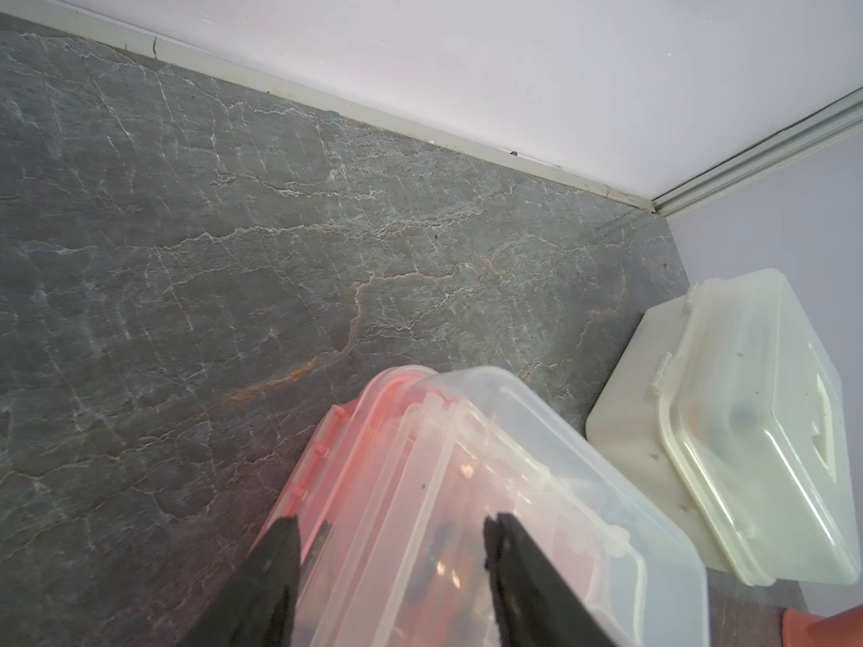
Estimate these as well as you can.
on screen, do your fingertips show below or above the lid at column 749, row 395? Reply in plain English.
The fingertips appear below the lid at column 749, row 395 in the image.
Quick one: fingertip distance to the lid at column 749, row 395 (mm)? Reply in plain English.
The gap is 293 millimetres.
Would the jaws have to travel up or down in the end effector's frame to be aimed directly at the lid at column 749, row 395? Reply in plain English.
Move down.
